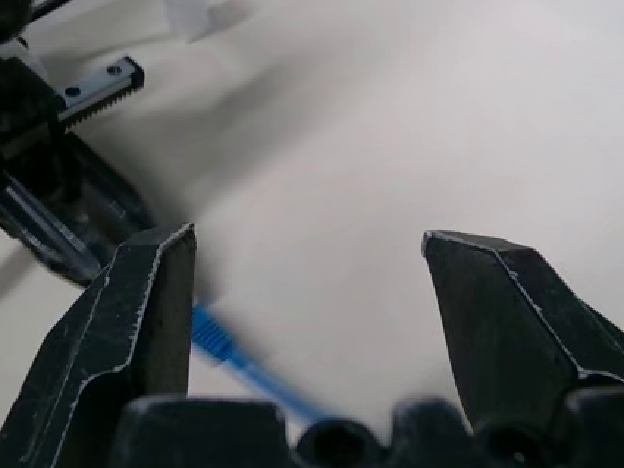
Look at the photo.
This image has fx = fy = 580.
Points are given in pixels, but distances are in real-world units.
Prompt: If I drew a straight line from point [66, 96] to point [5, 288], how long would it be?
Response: 8.1 centimetres.

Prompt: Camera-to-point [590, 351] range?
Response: 6.8 centimetres.

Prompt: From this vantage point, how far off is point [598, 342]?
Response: 6.9 centimetres.

